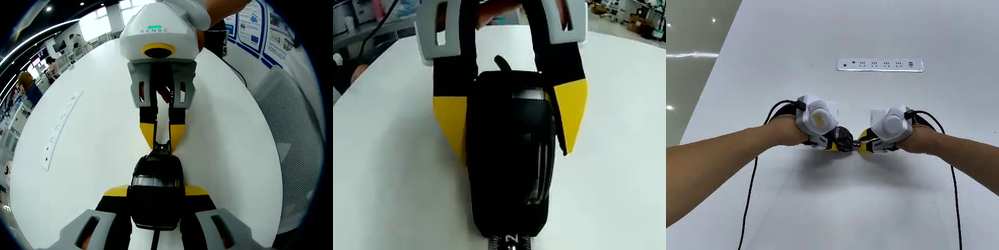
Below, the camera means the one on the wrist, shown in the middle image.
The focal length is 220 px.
Which object lies further away from the lens, the spot at <603, 198> or the case at <511, 160>? Answer in a sentence.

Out of the spot at <603, 198> and the case at <511, 160>, the one further from the camera is the spot at <603, 198>.

Distance of the spot at <594, 86> from the lens? Give it in metres. Answer in a sentence.

The range from the camera to the spot at <594, 86> is 0.272 m.

Is the spot at <599, 172> or the spot at <561, 223> the nearer one? Answer in a sentence.

Of the spot at <599, 172> and the spot at <561, 223>, the camera is closer to the spot at <561, 223>.

What's the depth to the spot at <454, 55>? Give it in metres. Answer in a sentence.

The photo places the spot at <454, 55> at a depth of 0.116 m.

Distance, the case at <511, 160> to the spot at <454, 55>? Give it in metres. Answer in a sentence.

Taking depth into account, the case at <511, 160> and the spot at <454, 55> are 0.066 m apart.

What distance is the spot at <554, 197> from the camera at? Give it in metres. Answer in a sentence.

Along the camera's viewing axis, the spot at <554, 197> is 0.149 m out.

distance camera the spot at <616, 190>
Give it in metres. Answer in a sentence.

From where the picture was taken, the spot at <616, 190> is about 0.149 m away.

